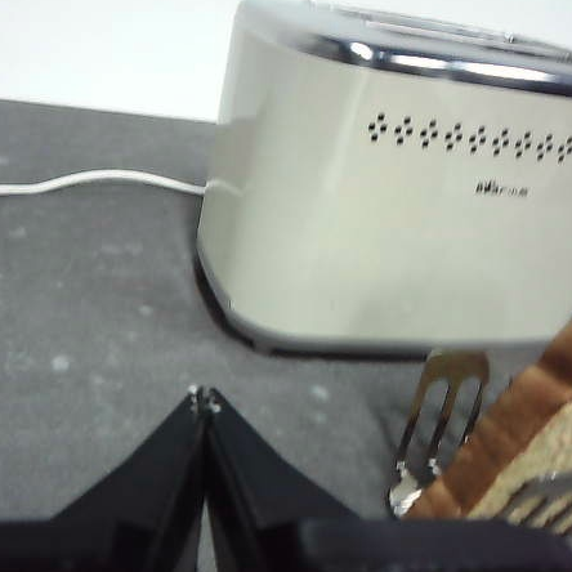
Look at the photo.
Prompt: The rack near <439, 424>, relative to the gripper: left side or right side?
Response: Right.

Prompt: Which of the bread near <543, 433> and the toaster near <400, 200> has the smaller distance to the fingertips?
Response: The bread.

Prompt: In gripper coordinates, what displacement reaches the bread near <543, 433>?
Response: Right: 10 cm, down: 3 cm, forward: 4 cm.

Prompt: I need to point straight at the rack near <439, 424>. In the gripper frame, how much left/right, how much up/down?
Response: Right: 12 cm, down: 10 cm.

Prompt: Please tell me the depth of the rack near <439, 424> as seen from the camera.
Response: 30 cm.

